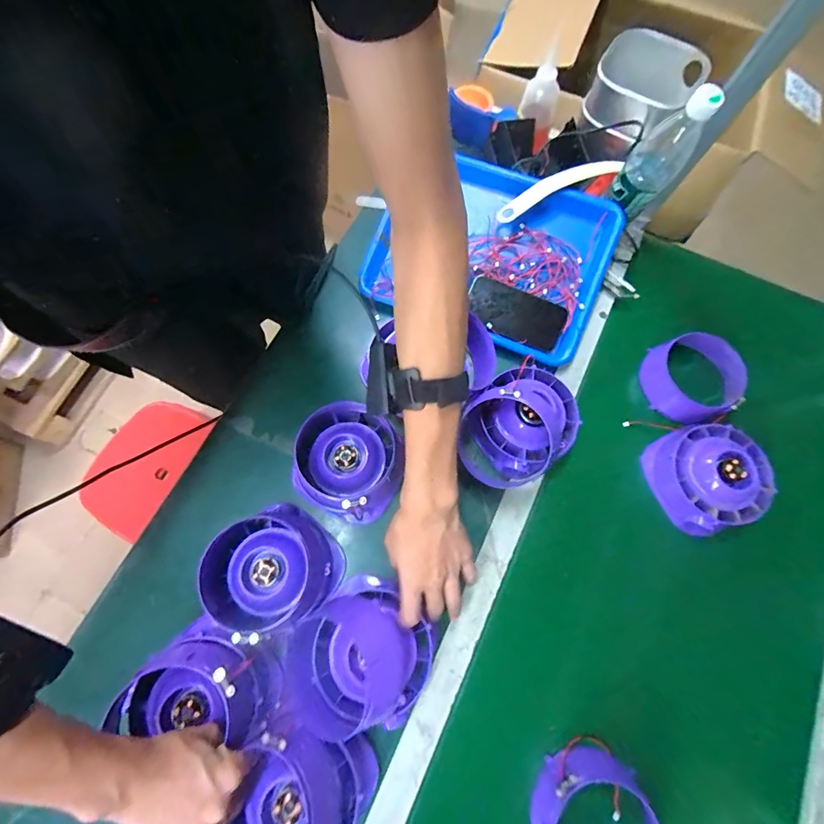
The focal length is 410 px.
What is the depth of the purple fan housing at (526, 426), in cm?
53.9
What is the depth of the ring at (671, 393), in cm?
59.8
